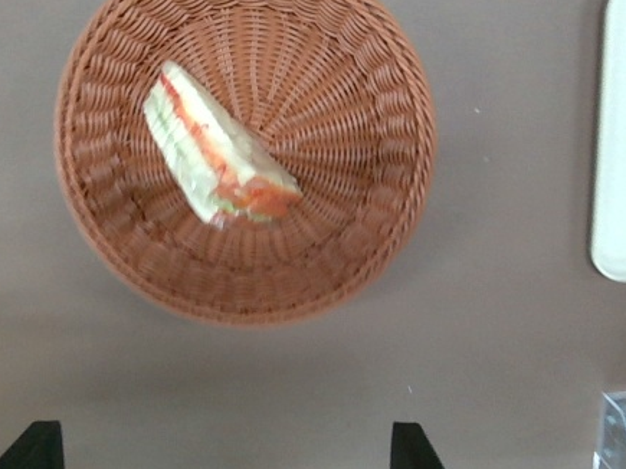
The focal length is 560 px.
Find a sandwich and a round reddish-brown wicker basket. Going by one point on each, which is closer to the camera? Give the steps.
Sandwich: at (219, 166), depth ≈ 36.8 cm
Round reddish-brown wicker basket: at (97, 202), depth ≈ 45.6 cm
Depths: 36.8 < 45.6
Answer: sandwich
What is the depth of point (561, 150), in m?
0.482
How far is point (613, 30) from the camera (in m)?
0.447
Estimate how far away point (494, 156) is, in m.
0.484
